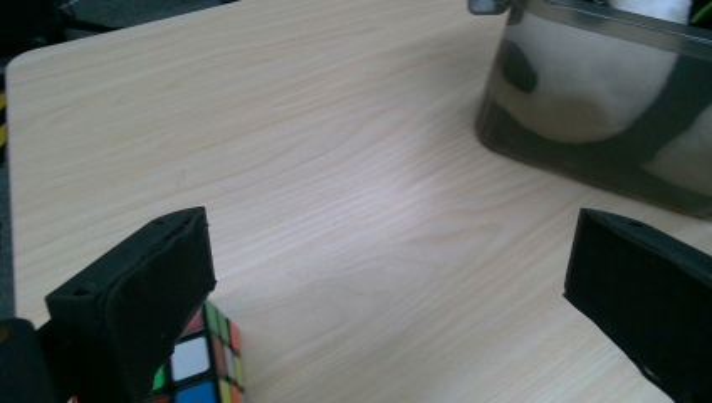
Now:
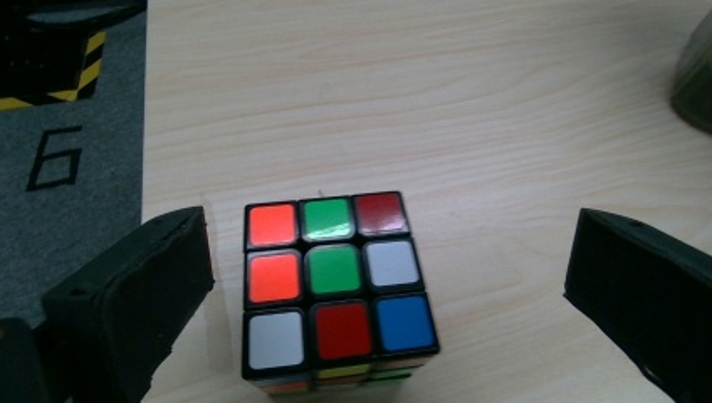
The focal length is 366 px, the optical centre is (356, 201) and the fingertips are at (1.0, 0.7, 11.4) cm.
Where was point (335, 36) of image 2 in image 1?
[190, 119]
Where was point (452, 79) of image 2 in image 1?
[294, 144]
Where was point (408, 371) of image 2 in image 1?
out of view
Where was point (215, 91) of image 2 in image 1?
[81, 198]
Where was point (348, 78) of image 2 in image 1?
[202, 161]
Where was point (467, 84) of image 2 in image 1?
[307, 146]
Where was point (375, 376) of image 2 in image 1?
out of view
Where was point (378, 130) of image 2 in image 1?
[228, 207]
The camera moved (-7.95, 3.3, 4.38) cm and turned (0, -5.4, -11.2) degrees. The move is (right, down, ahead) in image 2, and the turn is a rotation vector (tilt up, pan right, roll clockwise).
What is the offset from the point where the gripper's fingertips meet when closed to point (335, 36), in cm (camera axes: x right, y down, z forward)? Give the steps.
In image 1: (190, 119)
Lens distortion: small
With the camera's turn undone = (190, 119) rotated by (0, 5.4, 11.2) degrees = (248, 96)
Disparity in x = 248 - 335 = -87 px
Pixels from centre = 248 - 356 = -108 px
Depth = (focal length * move right - pixels from centre * move ahead) / disparity = (366 * (-7.95) - (-108) * 4.38) / (-87) = (-2909.7 - (-473.04)) / (-87) = -2436.66 / (-87) = 28.0 cm
Right of the camera ≈ -1.6 cm
Down from the camera ≈ -12.8 cm
From the fingertips = (right, down, depth) - fingertips = (-1.6, -12.8, 28.0) - (1.0, 0.7, 11.4) = (-2.6, -13.5, 16.6) cm
Between the fingers? no
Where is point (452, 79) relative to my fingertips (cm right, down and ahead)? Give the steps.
In image 1: (294, 144)
Lens distortion: small
With the camera's turn undone = (294, 144) rotated by (0, 5.4, 11.2) degrees = (341, 137)
Disparity in x = 341 - 452 = -111 px
Pixels from centre = 341 - 356 = -15 px
Depth = (focal length * move right - pixels from centre * move ahead) / disparity = (366 * (-7.95) - (-15) * 4.38) / (-111) = (-2909.7 - (-65.7)) / (-111) = -2844 / (-111) = 25.6 cm
Right of the camera = (x - centre x) * depth / focal length = (452 - 356) * 25.6 / 366 = 6.7 cm
Down from the camera = (y - centre y) * depth / focal length = (79 - 201) * 25.6 / 366 = -8.5 cm
From the fingertips = (right, down, depth) - fingertips = (6.7, -8.5, 25.6) - (1.0, 0.7, 11.4) = (5.7, -9.2, 14.2) cm
Between the fingers? no
